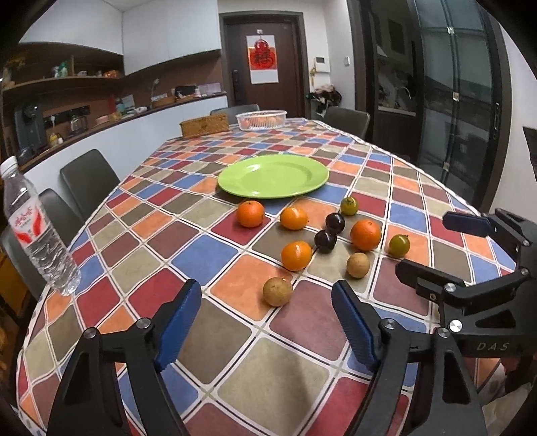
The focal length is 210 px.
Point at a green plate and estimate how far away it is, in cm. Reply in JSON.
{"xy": [275, 176], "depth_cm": 42.0}
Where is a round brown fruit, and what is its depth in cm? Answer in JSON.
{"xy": [277, 289], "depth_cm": 17.6}
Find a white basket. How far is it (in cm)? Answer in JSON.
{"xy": [260, 120], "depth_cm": 89.3}
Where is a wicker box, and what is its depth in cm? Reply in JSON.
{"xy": [215, 123], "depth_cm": 94.8}
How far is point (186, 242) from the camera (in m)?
0.275
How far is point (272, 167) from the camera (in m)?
0.456
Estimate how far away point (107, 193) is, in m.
0.874
